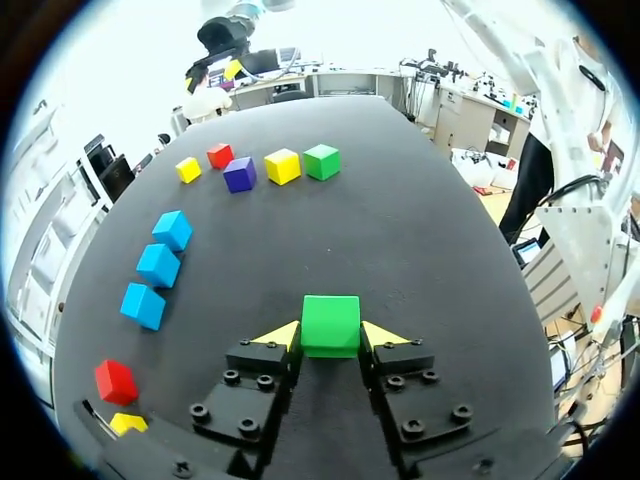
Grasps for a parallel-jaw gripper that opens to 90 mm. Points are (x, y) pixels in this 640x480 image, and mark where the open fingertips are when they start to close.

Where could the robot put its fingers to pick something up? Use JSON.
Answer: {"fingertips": [[265, 182], [300, 163]]}

